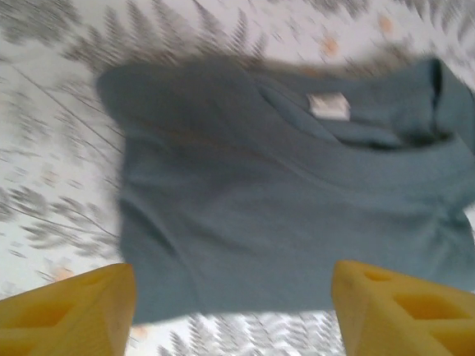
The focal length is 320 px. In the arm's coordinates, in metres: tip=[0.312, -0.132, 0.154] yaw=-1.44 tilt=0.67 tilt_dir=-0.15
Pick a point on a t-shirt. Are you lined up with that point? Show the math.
T-shirt: pixel (258, 182)
Where the gripper would land, going straight down: (198, 249)
Gap right in the picture ≈ 0.034 m
Gap up in the picture ≈ 0.038 m
Picture right, in the arm's axes = (cos(yaw), sin(yaw)) = (cos(-1.44), sin(-1.44)) = (0.130, -0.991)
Picture up, in the arm's axes = (-sin(yaw), cos(yaw)) = (0.991, 0.130)
Move = gap right × picture right + gap up × picture up = 0.034 × (0.130, -0.991) + 0.038 × (0.991, 0.130) = (0.042, -0.029) m
Target = tip + move = (0.312, -0.132) + (0.042, -0.029) = (0.354, -0.161) m
Length of the move = √(0.042² + (-0.029)²) = 0.051 m
Lined up (within 0.02 m)? 0.051 ≥ 0.02, so no
